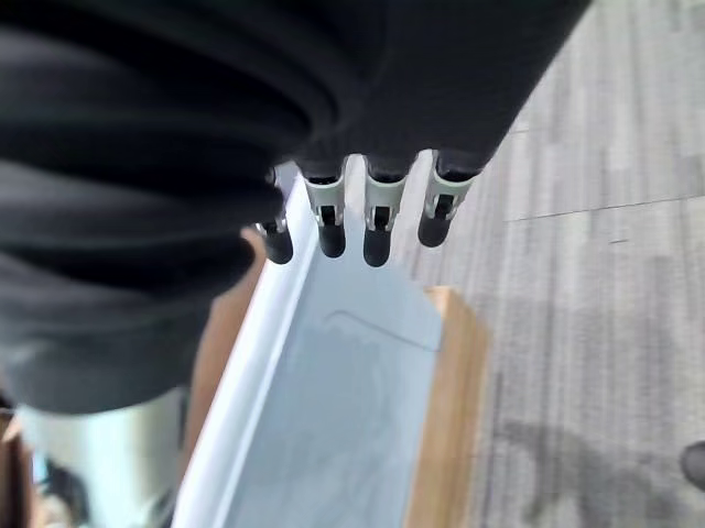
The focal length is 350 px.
Report the depth difference of pixel <317, 270> with respect to pixel <174, 319>. Give it in mm. Format: JSON
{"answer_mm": 183}
depth of pixel <68, 464>
Give it in mm. Format: JSON
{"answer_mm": 99}
Give the depth of pixel <273, 342> relative to the camera. Give it in mm. Format: JSON
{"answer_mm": 231}
